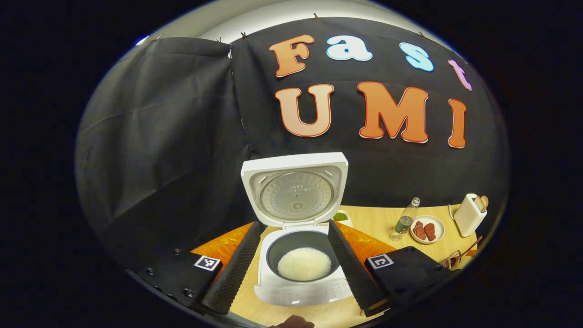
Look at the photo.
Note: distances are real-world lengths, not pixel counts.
The distance from the point at (x=211, y=110) to the point at (x=227, y=239) is 826 mm.
The distance from the camera to the point at (x=251, y=191) is 327 mm.
Along the camera's viewing axis, the point at (x=381, y=162) is 620 mm out.
Given the point at (x=228, y=99) and the point at (x=211, y=110), the farther one from the lens is the point at (x=228, y=99).
The distance from the camera to the point at (x=268, y=68) exceeds that to the point at (x=318, y=69) by 115 mm.
Taking depth into account, the point at (x=381, y=162) and the point at (x=318, y=69) are 621 mm apart.
